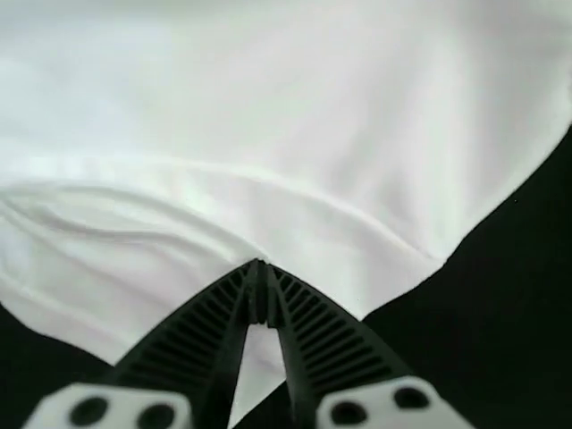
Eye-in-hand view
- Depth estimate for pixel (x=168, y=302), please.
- 147 mm.
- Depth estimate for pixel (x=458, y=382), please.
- 170 mm.
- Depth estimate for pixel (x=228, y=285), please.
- 117 mm.
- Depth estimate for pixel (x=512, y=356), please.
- 163 mm.
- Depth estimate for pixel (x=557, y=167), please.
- 134 mm.
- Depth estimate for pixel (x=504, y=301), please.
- 155 mm.
